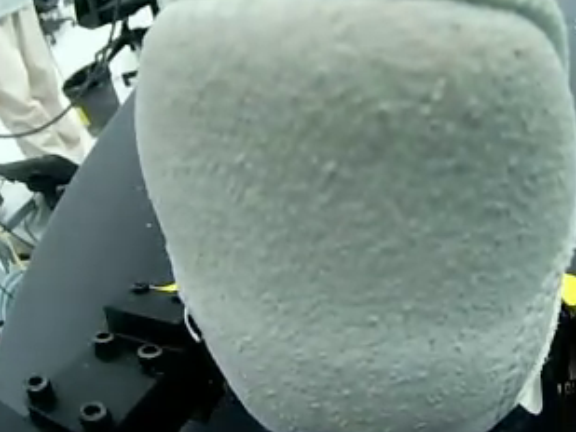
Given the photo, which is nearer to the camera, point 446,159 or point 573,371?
point 446,159

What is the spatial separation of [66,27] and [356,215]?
4.043 metres

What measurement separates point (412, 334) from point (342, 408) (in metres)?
0.023

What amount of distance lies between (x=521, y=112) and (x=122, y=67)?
8.109 feet

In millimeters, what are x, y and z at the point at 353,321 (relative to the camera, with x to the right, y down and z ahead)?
(9, 16, 57)

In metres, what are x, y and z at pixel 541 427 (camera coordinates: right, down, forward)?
(0.064, 0.065, 0.084)

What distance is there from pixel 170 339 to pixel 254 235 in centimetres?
4.2

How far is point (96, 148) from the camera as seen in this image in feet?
0.787

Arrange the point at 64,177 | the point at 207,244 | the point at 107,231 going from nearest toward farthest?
the point at 207,244 < the point at 107,231 < the point at 64,177

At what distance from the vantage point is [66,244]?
18.8 centimetres

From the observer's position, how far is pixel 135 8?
178.7 centimetres

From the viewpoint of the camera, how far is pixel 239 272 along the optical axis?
0.060m

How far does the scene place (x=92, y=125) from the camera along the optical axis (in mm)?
1651

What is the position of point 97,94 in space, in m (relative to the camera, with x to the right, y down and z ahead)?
(-0.880, -0.476, 1.568)

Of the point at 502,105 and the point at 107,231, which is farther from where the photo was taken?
the point at 107,231

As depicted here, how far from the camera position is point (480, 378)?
5.8cm

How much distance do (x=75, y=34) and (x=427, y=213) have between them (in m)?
3.650

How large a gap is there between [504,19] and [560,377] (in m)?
0.084

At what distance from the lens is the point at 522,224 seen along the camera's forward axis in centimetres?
4.6

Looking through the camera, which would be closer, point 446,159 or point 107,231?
point 446,159

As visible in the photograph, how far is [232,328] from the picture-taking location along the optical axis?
67 mm

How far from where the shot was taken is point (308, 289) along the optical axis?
0.057 m

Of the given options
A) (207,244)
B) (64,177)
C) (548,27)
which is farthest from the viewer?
(64,177)
